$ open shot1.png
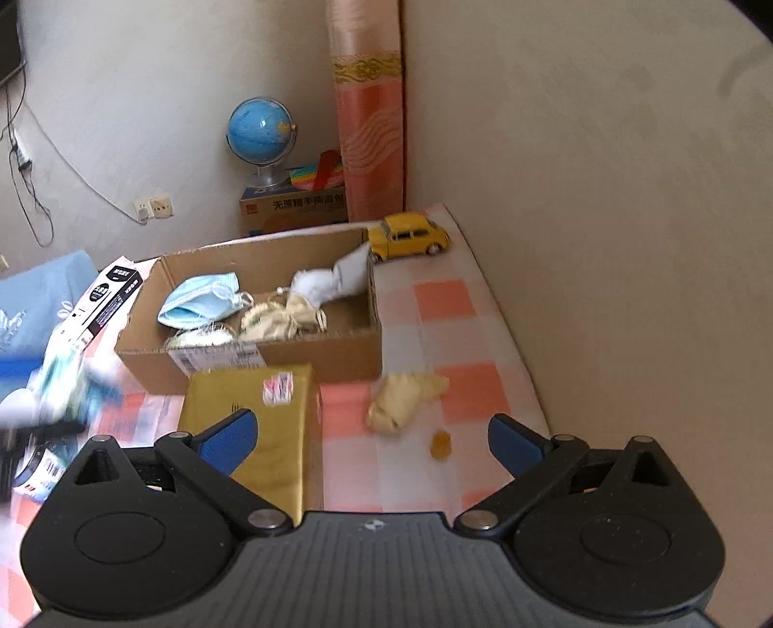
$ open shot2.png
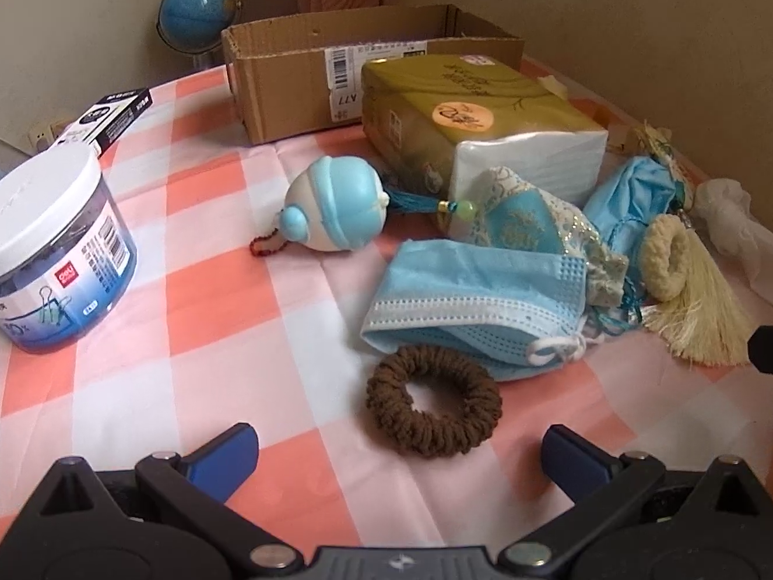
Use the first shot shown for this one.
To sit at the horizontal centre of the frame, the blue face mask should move right.
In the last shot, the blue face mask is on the right.
